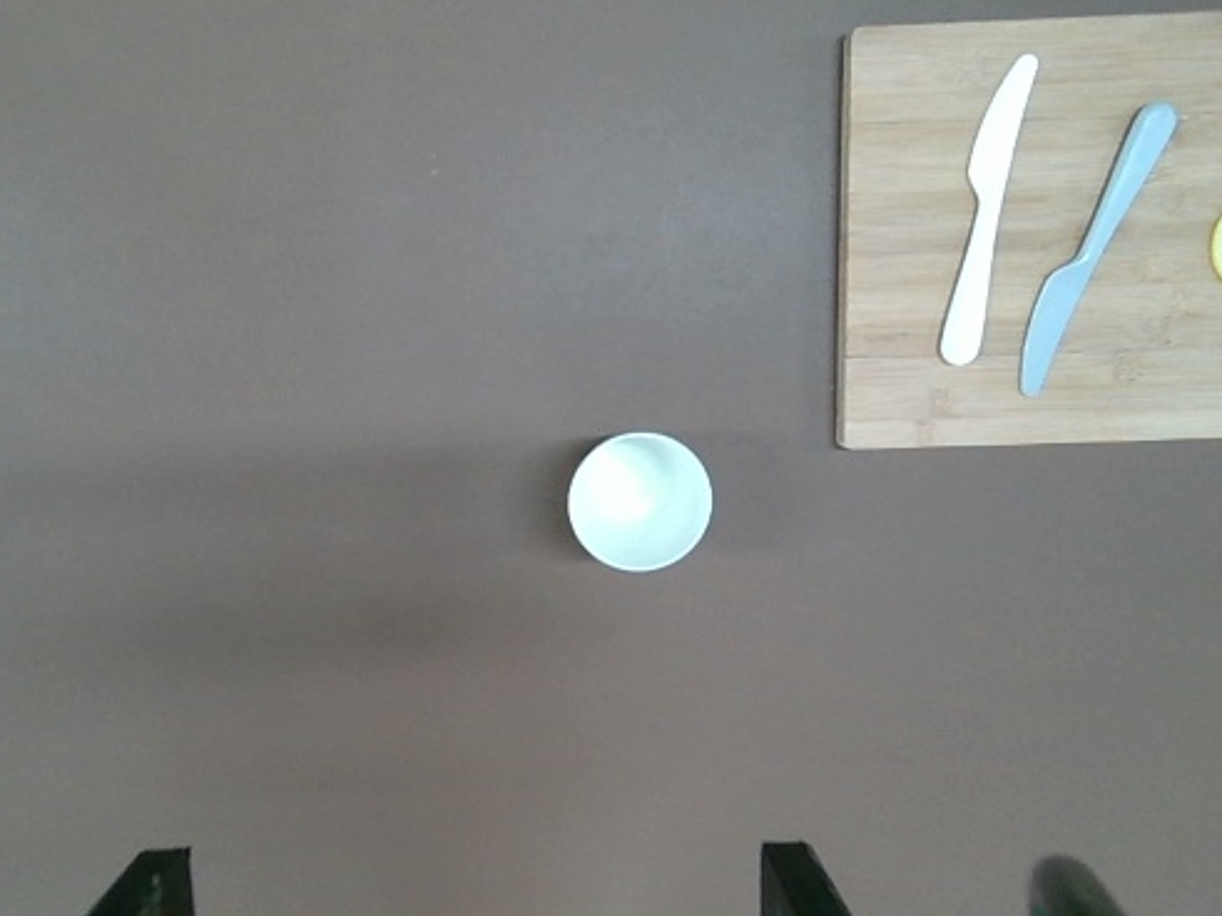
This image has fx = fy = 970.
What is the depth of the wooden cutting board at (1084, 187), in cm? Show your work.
Physical size ≈ 23.9 cm
Endpoints: (1080, 19), (1090, 439)
Size in pixels = √((1090 - 1080)² + (439 - 19)²) = 420 px
Distance = focal length · physical size / size in pixels = 970 · 23.9 / 420 = 55.2 cm
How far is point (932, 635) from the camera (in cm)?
61.2
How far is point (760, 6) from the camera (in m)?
0.55
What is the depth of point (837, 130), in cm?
55.9
